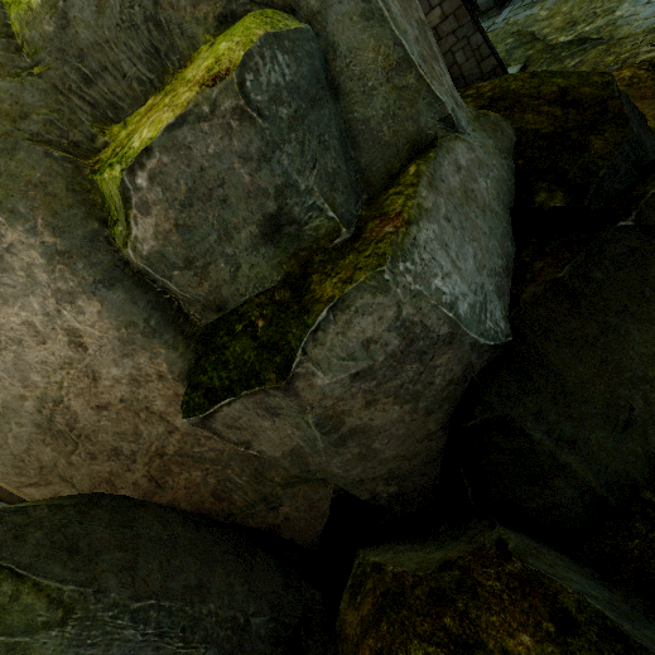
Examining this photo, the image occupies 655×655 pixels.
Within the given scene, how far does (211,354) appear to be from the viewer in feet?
10.1

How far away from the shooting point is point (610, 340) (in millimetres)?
3299

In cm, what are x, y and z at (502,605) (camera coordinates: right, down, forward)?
(100, 159, 251)

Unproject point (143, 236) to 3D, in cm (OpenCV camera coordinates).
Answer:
(-125, -62, 263)

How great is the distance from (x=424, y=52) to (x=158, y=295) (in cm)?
291

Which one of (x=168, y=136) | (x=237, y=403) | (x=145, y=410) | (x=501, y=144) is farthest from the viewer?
(x=501, y=144)

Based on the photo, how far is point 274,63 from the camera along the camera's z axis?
7.90ft

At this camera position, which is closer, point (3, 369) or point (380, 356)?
point (380, 356)

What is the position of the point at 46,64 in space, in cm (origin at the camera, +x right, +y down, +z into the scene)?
(-210, -196, 277)

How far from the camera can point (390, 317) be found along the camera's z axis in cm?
256

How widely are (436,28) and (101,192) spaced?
34.1ft

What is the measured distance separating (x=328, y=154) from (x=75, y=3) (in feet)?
6.83

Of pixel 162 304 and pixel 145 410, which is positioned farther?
pixel 145 410

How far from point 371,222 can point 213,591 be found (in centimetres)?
297

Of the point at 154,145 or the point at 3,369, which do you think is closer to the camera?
the point at 154,145

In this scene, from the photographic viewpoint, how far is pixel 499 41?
44.8 ft

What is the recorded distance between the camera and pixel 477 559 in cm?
284

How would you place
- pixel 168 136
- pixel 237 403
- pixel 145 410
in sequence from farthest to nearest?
pixel 145 410 > pixel 237 403 > pixel 168 136

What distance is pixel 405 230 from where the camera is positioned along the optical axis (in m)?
2.57

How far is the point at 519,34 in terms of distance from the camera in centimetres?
1286

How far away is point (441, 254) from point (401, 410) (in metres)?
1.16

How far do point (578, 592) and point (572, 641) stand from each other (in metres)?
0.26

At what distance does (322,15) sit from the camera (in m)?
2.88
